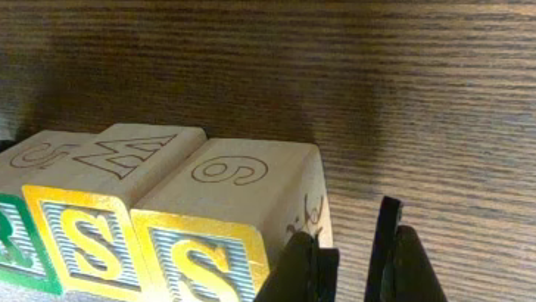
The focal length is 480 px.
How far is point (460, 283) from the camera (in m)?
0.114
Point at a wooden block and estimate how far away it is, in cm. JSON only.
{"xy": [84, 193], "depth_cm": 10.1}
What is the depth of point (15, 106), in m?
0.146
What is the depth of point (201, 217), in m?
0.091
